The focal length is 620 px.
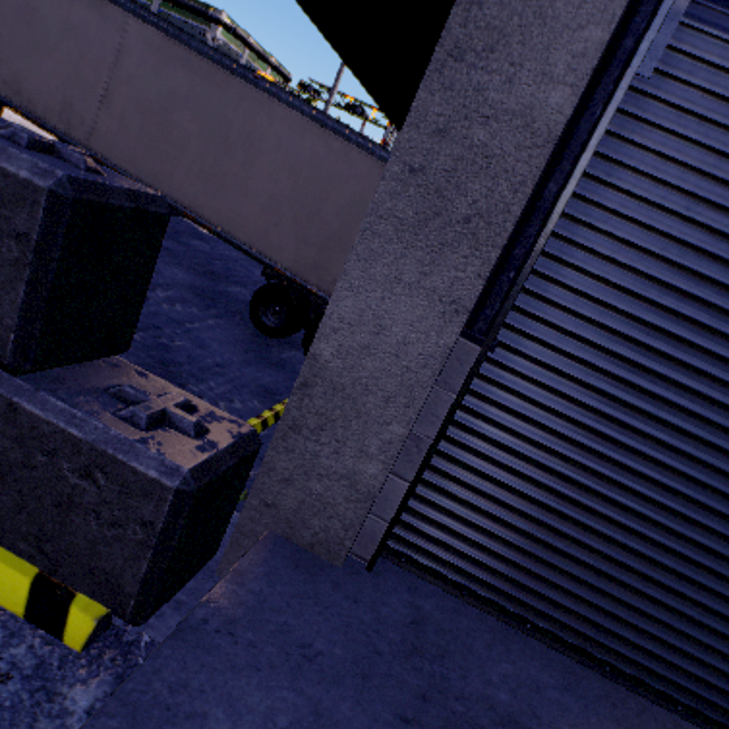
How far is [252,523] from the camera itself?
3651mm

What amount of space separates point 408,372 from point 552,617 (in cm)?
183

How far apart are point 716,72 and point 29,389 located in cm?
362

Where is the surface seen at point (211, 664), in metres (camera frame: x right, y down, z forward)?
(-0.64, 1.27, 2.43)

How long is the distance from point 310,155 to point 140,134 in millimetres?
3437

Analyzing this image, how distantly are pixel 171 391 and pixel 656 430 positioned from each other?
2.78m

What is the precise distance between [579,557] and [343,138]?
376 inches

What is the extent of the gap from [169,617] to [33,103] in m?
12.8

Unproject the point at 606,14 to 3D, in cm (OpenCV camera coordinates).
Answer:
(103, -147, 295)

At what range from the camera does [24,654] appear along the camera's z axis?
2.52 m

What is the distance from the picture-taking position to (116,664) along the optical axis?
2.68 meters

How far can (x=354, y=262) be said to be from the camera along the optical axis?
3.32 m

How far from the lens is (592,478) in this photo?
11.7ft

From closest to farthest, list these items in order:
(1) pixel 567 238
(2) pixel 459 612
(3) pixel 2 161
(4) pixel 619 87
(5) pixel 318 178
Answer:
(3) pixel 2 161, (4) pixel 619 87, (1) pixel 567 238, (2) pixel 459 612, (5) pixel 318 178

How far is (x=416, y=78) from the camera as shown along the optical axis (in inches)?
767

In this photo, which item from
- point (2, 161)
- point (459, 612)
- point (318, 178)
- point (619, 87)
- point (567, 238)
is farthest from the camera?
point (318, 178)

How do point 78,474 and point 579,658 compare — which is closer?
point 78,474

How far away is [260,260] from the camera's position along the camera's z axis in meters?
12.2

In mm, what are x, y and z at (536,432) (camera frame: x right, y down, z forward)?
(987, 411, 3597)

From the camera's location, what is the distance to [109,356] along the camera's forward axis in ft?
12.3

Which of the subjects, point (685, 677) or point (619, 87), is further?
point (685, 677)

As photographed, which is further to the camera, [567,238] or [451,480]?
[451,480]

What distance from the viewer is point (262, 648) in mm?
2645
